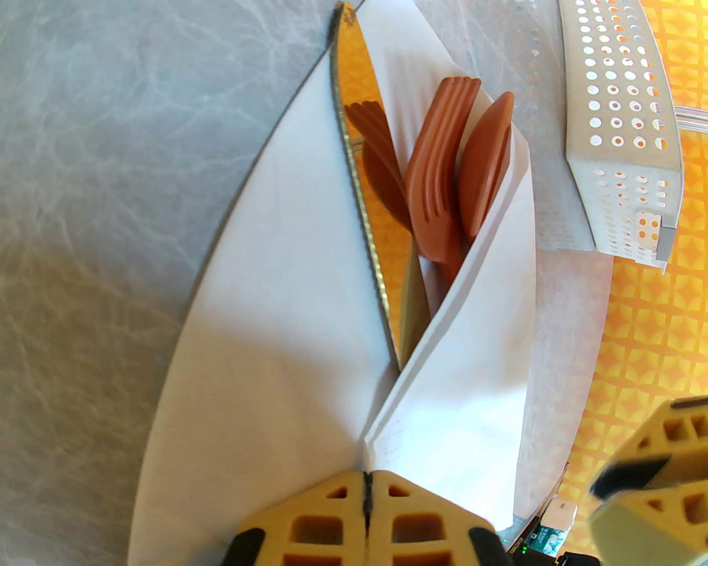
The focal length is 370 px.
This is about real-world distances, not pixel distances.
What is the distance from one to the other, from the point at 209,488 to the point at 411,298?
0.062 metres

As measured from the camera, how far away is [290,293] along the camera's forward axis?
2.69 inches

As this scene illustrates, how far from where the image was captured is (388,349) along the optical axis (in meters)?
0.092

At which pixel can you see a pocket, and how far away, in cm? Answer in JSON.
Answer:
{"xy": [276, 332], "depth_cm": 6.7}

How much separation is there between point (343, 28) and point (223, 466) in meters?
0.093

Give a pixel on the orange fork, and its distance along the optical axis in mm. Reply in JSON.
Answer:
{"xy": [436, 182], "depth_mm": 86}

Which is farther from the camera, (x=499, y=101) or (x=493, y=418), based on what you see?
(x=493, y=418)

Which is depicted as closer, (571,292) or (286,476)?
(286,476)

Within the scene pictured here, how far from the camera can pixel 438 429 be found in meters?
0.099

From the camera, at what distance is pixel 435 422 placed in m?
0.097

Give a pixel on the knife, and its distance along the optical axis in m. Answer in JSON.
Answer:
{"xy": [360, 165], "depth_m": 0.073}

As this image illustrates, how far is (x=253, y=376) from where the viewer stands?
2.56 inches

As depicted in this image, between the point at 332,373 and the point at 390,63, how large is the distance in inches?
2.93

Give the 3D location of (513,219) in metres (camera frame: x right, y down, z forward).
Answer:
(0.045, -0.022, 0.098)

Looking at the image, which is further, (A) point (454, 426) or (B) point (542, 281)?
(B) point (542, 281)

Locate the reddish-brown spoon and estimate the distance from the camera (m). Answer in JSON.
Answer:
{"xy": [486, 161], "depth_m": 0.082}

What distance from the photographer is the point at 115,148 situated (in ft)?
0.136

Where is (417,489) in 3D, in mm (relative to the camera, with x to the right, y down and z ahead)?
(14, 44, 75)

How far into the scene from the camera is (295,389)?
72 millimetres

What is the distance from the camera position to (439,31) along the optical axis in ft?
0.295
